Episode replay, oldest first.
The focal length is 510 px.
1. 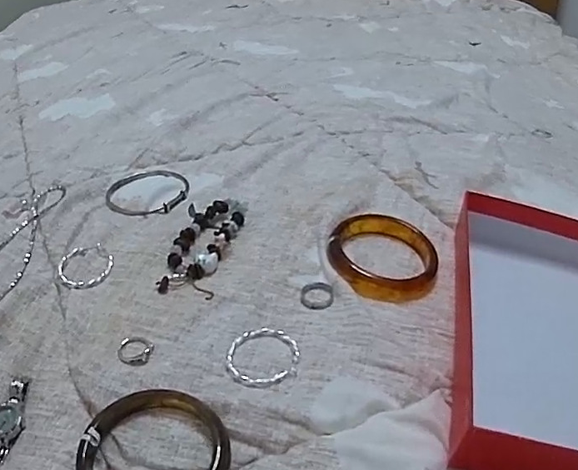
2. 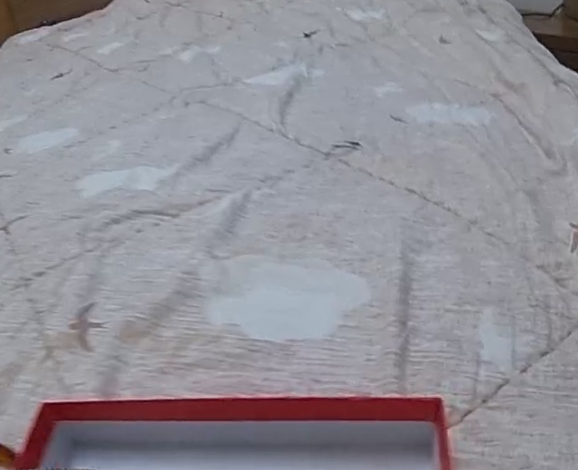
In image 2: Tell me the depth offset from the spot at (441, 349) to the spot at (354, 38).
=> It's 57.2 cm deeper.
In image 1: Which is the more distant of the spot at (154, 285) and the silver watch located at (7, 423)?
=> The spot at (154, 285) is more distant.
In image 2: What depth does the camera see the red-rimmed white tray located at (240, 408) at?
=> It's 22.0 cm away.
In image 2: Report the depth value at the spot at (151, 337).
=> Roughly 30.6 cm.
